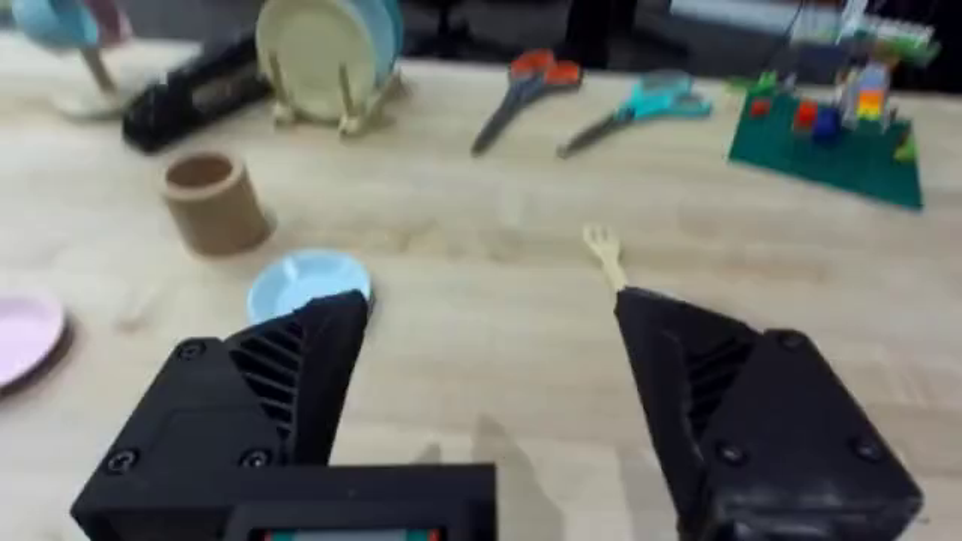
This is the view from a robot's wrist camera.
Give the true size of the container along its longest axis. (in mm) Digits only. Answer: 78
What is the true 3D distance from the pink plate seen at [23, 338] to the fork seen at [602, 254]? (in mm) Digits only. Answer: 384
depth from camera for the pink plate
(in mm) Digits only. Answer: 341
